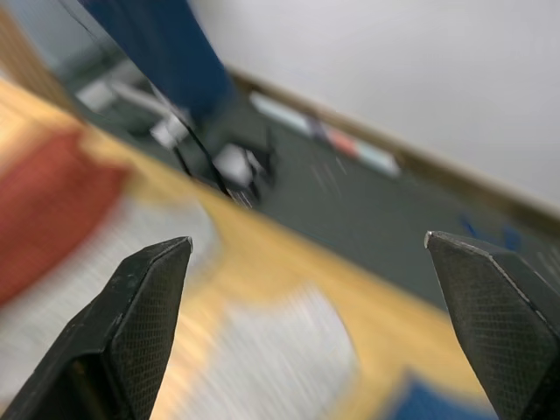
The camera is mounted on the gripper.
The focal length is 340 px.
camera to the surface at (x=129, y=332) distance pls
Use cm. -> 6cm
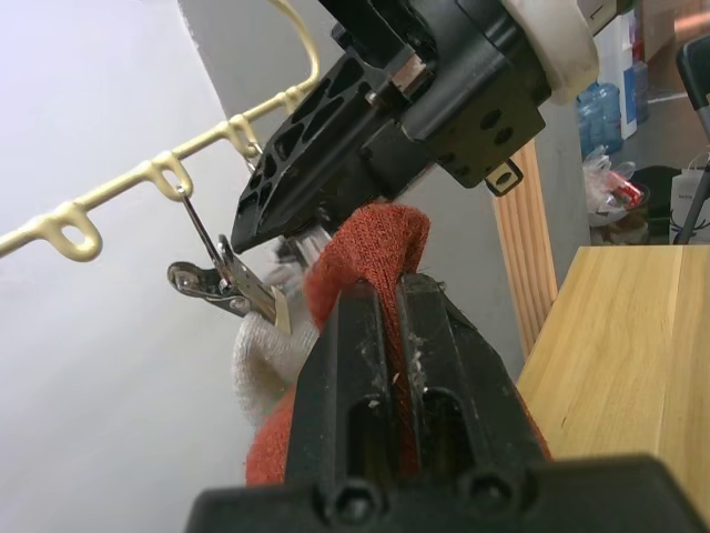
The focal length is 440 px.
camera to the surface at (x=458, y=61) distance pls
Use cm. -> 10cm
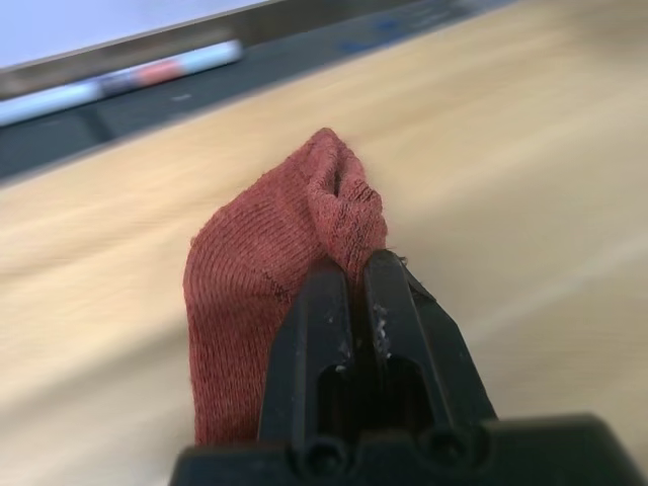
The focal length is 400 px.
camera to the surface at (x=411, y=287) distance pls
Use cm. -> 8cm
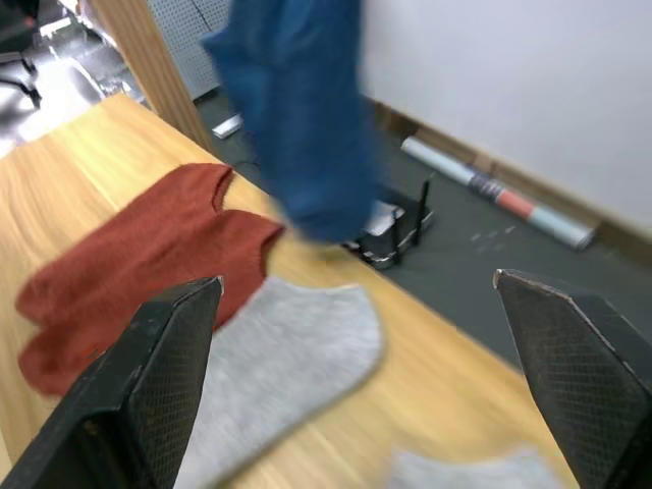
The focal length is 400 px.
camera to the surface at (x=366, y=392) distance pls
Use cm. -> 23cm
